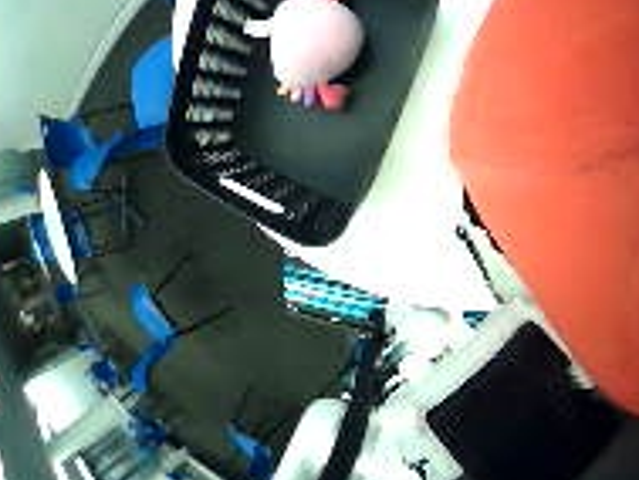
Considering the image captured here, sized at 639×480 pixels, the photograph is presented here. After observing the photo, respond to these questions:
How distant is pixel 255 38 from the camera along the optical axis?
328mm

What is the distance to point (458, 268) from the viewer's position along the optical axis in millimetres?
347

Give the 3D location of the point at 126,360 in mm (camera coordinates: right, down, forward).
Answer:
(-3517, 2358, 3860)

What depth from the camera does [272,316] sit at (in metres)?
1.721

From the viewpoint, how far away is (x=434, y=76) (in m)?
0.265

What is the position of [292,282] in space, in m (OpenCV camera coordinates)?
(-0.059, 0.094, 0.561)

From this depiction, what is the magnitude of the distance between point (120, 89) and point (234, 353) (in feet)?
8.581

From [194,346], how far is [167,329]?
3.254 feet

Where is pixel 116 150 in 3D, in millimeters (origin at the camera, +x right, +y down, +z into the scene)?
(-631, -252, 626)

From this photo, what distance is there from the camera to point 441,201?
321mm

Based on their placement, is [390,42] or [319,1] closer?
[319,1]

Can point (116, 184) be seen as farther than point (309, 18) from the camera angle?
Yes

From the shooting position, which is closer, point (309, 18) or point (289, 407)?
point (309, 18)

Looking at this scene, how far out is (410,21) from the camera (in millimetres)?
240

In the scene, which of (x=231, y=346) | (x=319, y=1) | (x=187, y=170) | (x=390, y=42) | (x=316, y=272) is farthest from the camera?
(x=231, y=346)

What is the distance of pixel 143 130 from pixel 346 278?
0.782m

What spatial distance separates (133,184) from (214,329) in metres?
1.464

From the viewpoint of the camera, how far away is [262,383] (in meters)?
2.104

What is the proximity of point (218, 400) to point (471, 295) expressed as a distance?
10.671 ft

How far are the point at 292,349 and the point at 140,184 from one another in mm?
1827

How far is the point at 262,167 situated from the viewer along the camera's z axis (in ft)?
1.315

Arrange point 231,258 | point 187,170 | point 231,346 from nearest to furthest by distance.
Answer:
point 187,170 < point 231,258 < point 231,346

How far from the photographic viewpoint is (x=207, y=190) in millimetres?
308
